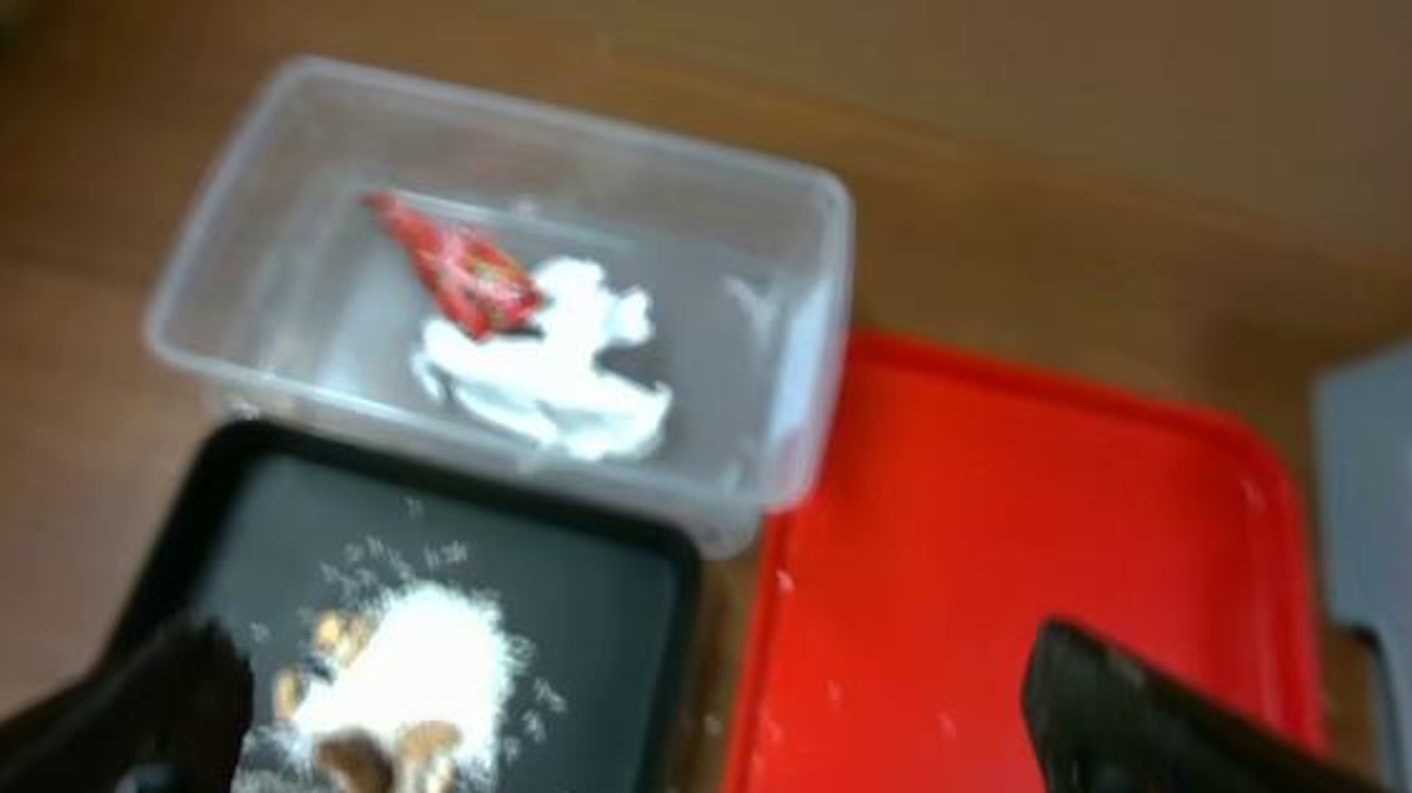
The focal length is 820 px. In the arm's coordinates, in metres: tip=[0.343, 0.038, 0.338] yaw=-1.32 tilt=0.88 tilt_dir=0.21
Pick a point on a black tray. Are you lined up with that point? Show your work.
Black tray: at (589, 571)
Where the gripper would land if lowered vertically: (595, 721)
Offset right in the picture ≈ -0.007 m
Offset up in the picture ≈ 0.075 m
Picture right, in the arm's axes = (cos(yaw), sin(yaw)) = (cos(-1.32), sin(-1.32)) = (0.248, -0.969)
Picture up, in the arm's axes = (-sin(yaw), cos(yaw)) = (0.969, 0.248)
Move = offset right × picture right + offset up × picture up = -0.007 × (0.248, -0.969) + 0.075 × (0.969, 0.248) = (0.071, 0.025) m
Target = tip + move = (0.343, 0.038) + (0.071, 0.025) = (0.414, 0.063) m
Length of the move = √(0.071² + 0.025²) = 0.075 m
Lined up (within 0.02 m)? 0.075 ≥ 0.02, so no
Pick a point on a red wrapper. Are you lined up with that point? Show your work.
Red wrapper: at (476, 281)
Where the gripper would land if lowered vertically: (595, 721)
Offset right in the picture ≈ -0.077 m
Offset up in the picture ≈ 0.235 m
Picture right, in the arm's axes = (cos(yaw), sin(yaw)) = (cos(-1.32), sin(-1.32)) = (0.248, -0.969)
Picture up, in the arm's axes = (-sin(yaw), cos(yaw)) = (0.969, 0.248)
Move = offset right × picture right + offset up × picture up = -0.077 × (0.248, -0.969) + 0.235 × (0.969, 0.248) = (0.209, 0.133) m
Target = tip + move = (0.343, 0.038) + (0.209, 0.133) = (0.552, 0.171) m
Length of the move = √(0.209² + 0.133²) = 0.248 m
Lined up (within 0.02 m)? 0.248 ≥ 0.02, so no
